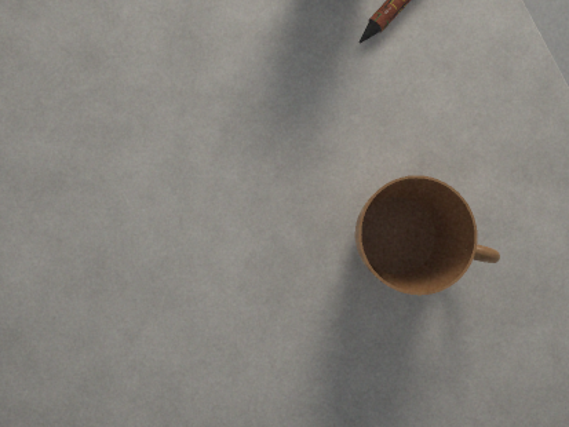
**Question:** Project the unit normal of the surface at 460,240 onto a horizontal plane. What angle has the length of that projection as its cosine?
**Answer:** 2 deg

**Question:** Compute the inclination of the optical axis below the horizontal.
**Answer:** 85 deg

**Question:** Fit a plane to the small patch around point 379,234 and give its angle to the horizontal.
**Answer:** 0 deg

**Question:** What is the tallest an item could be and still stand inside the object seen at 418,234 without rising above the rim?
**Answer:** 10.3 cm

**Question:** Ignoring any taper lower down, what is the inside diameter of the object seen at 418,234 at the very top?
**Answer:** 7.8 cm

